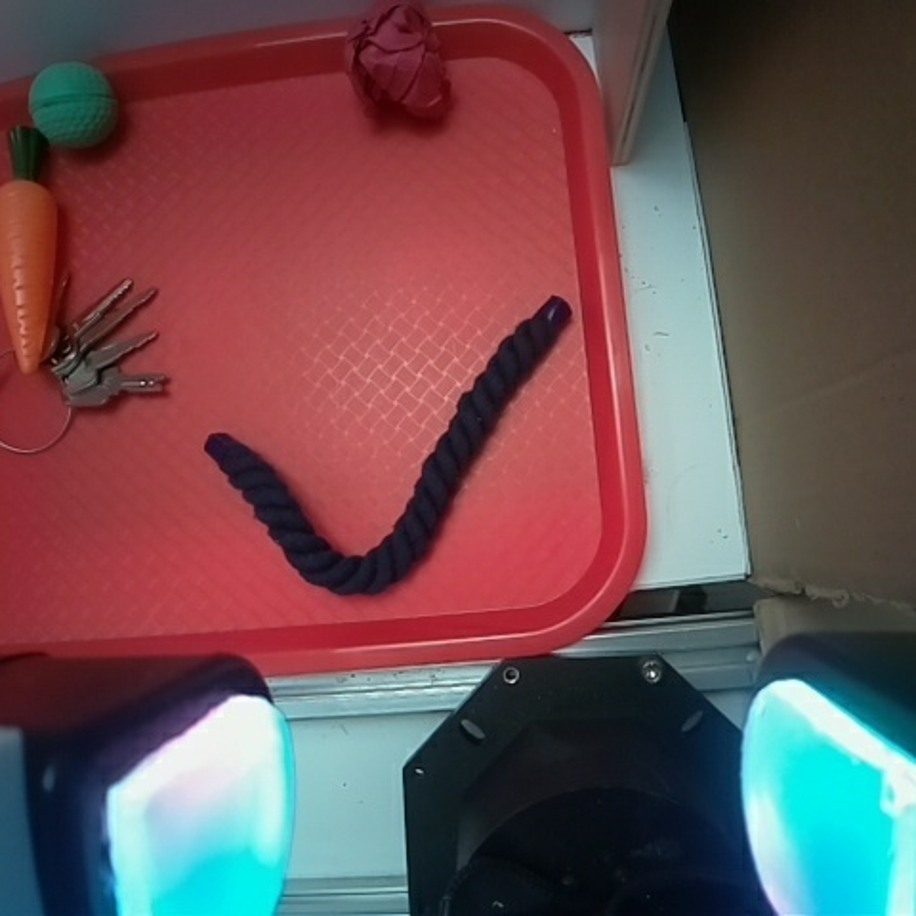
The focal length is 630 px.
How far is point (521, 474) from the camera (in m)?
0.29
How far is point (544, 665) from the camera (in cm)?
27.7
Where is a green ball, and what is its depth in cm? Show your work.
Location: (73, 104)
Edge pixels: (29, 105), (117, 105)
Span in the image = 117 − 29 = 88 px
True span ≈ 4.2 cm
Distance = focal length × true span / span in the image = 630 × 4.2 / 88 = 30.1 cm
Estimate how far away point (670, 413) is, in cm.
29.8
